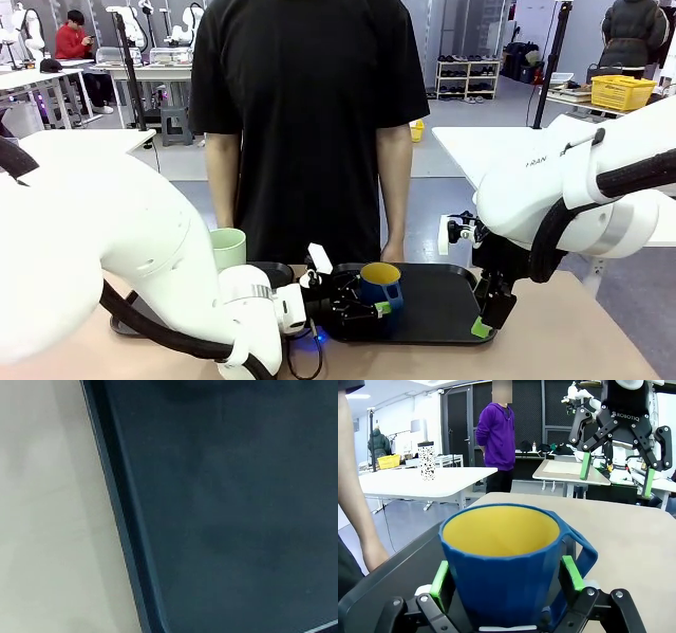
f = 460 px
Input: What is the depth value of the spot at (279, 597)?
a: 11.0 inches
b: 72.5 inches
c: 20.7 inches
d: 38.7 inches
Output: a
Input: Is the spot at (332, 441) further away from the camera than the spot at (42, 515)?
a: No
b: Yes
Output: b
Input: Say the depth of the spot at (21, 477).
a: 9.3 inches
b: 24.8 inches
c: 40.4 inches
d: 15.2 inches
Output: a
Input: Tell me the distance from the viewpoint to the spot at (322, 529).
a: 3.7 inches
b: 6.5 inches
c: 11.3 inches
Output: c
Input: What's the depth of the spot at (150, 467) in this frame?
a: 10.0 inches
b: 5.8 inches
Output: a
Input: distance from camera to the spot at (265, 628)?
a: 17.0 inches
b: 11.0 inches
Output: b
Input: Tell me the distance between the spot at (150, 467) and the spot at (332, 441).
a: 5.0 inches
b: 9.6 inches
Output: a
